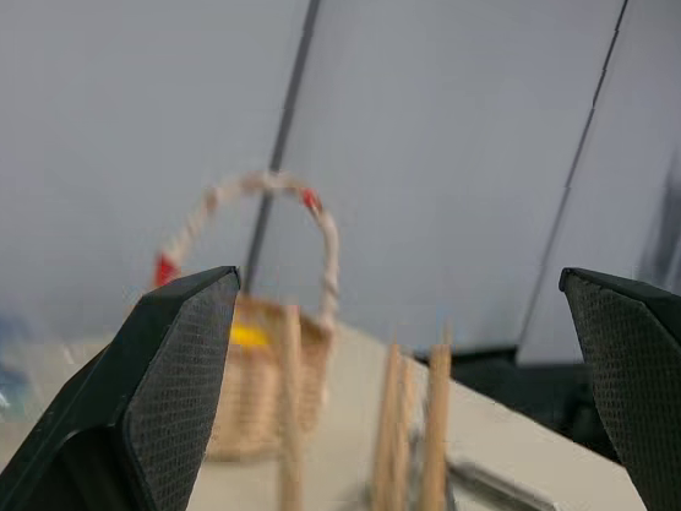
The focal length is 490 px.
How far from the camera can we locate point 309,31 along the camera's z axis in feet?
3.23

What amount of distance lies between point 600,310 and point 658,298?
1.4 cm

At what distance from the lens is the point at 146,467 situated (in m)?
0.06

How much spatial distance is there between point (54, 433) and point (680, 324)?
0.280 ft

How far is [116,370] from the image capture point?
0.210 feet

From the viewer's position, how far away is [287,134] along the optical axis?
101.8 cm

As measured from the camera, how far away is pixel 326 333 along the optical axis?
0.53 m

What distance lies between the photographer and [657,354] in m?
0.07

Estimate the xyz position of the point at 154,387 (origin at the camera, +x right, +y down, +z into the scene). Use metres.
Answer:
(-0.025, 0.018, 0.065)

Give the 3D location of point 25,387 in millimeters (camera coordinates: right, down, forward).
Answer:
(-230, 97, 358)

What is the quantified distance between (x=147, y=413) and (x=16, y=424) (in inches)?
14.14

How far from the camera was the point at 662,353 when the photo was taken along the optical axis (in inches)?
2.70

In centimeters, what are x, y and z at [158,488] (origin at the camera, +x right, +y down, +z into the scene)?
(-2.5, 3.2, 6.6)

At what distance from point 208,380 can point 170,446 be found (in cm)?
1.8

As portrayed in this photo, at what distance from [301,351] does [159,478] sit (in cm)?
40.1

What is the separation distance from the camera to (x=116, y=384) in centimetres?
6.2

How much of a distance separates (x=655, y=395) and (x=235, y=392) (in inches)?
15.24

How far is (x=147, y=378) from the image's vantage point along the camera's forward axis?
6.3 centimetres
